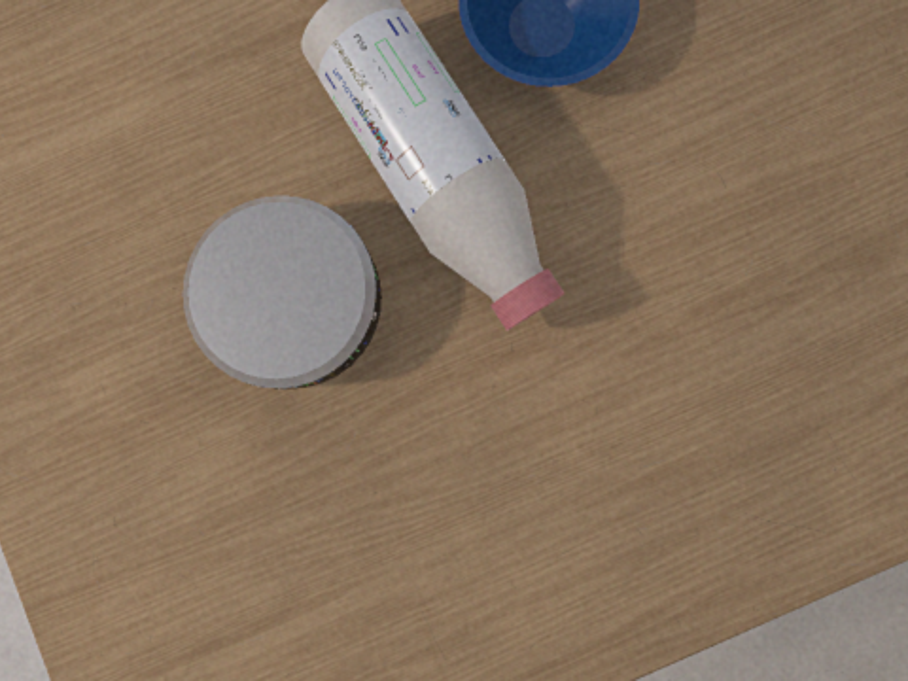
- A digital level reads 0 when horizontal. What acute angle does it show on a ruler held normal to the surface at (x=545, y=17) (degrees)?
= 90
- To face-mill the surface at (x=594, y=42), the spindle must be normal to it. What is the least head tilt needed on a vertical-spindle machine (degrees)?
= 46
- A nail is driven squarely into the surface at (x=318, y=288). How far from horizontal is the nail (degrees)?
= 90
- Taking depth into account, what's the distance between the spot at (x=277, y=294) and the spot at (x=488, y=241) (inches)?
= 3.7
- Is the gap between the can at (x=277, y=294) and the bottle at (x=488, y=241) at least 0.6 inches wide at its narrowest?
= yes
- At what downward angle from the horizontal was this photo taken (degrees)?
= 86
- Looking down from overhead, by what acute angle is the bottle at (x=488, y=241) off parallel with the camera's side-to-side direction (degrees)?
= 58
